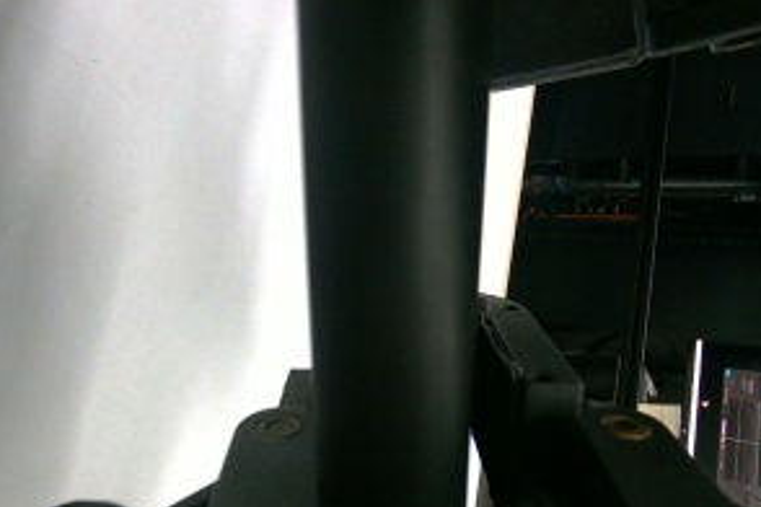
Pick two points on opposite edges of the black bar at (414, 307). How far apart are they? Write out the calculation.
Real size: about 1.4 cm
Opposite edges: (311, 307), (472, 307)
Size in the image = 472 - 311 = 161 px
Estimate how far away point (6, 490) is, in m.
0.112
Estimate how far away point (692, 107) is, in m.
1.443
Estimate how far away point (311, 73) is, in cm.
4.4
